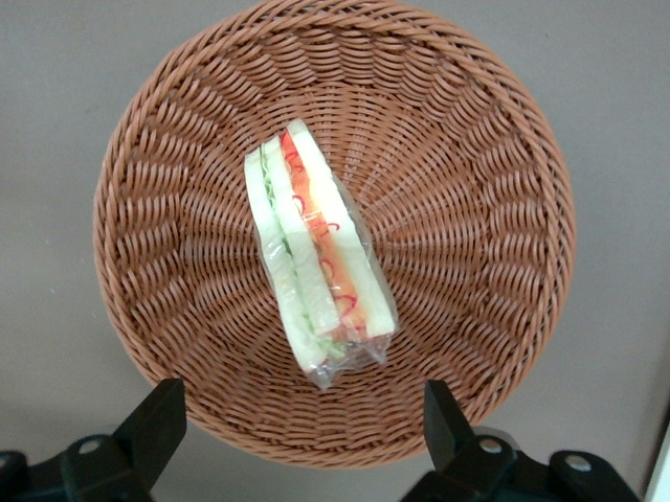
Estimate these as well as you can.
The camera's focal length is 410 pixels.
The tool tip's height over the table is 147mm.
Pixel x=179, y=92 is 50mm above the table.
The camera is 297mm above the table.
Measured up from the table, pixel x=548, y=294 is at 59mm.
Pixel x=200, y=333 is 18mm above the table.
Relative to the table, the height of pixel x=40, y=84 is 0mm.
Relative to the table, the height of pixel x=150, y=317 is 40mm.
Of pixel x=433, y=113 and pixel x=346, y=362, pixel x=433, y=113 is lower.
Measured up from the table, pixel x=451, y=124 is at 18mm.
